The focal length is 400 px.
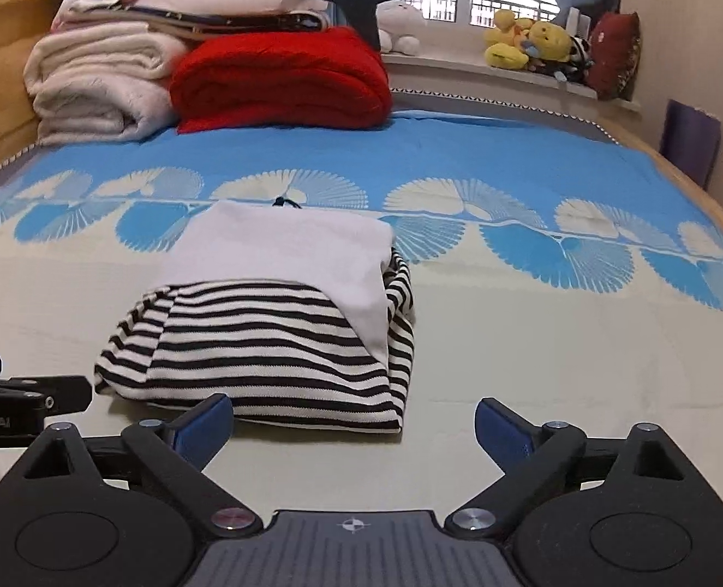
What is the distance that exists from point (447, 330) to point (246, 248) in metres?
0.222

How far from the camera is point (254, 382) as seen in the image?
29.8cm

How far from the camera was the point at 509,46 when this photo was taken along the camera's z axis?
1230 mm

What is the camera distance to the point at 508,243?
0.567 m

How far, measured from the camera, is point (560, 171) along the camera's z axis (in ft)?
2.688

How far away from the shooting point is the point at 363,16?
963mm

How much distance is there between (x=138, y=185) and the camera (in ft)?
2.343

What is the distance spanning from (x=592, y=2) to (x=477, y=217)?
64.89 inches

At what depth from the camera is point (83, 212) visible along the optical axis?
629 millimetres

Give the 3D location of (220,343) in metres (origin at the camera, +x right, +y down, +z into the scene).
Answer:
(-0.111, 0.039, 0.309)

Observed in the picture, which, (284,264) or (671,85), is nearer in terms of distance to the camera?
(284,264)

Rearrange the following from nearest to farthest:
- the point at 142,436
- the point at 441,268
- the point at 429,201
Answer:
the point at 142,436 < the point at 441,268 < the point at 429,201

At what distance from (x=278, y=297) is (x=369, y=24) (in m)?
1.003

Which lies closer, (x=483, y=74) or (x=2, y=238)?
(x=2, y=238)

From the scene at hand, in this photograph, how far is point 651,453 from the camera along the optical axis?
0.234ft

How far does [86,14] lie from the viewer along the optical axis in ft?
2.623

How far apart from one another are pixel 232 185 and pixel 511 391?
0.581 metres

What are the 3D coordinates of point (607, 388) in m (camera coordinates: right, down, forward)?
(0.252, 0.095, 0.357)

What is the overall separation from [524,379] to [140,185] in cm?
74.7

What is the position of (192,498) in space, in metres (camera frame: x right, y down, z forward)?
(-0.029, 0.035, 0.060)

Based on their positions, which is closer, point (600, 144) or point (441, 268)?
point (441, 268)

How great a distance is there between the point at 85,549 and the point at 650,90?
168.9 centimetres

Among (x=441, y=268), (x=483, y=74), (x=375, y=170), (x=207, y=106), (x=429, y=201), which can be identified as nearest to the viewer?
(x=441, y=268)
